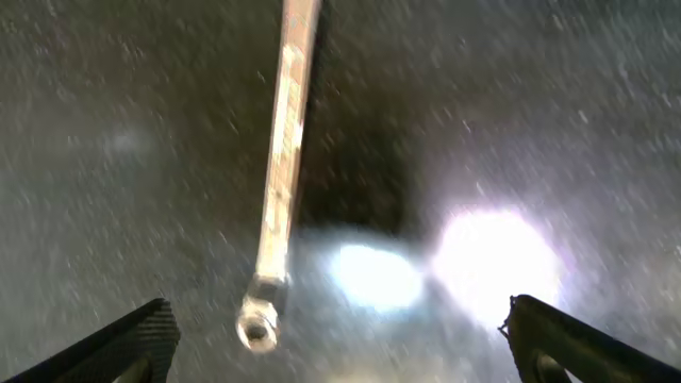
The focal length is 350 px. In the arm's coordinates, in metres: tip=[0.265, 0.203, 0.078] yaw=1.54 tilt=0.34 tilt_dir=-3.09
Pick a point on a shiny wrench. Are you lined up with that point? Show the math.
Shiny wrench: pixel (259, 326)
Going straight down, the gripper lands at: (348, 248)
Error right in the image ≈ -0.044 m
Error up in the image ≈ -0.040 m
Image right, in the arm's axes = (cos(yaw), sin(yaw)) = (cos(1.54), sin(1.54)) = (0.031, 1.000)
Image up, in the arm's axes = (-sin(yaw), cos(yaw)) = (-1.000, 0.031)
Move = error right × image right + error up × image up = -0.044 × (0.031, 1.000) + (-0.040) × (-1.000, 0.031) = (0.039, -0.045) m
Goal = tip + move = (0.265, 0.203) + (0.039, -0.045) = (0.304, 0.158) m
Length of the move = √(0.039² + (-0.045)²) = 0.060 m
Lined up (within 0.02 m)? 0.060 ≥ 0.02, so no
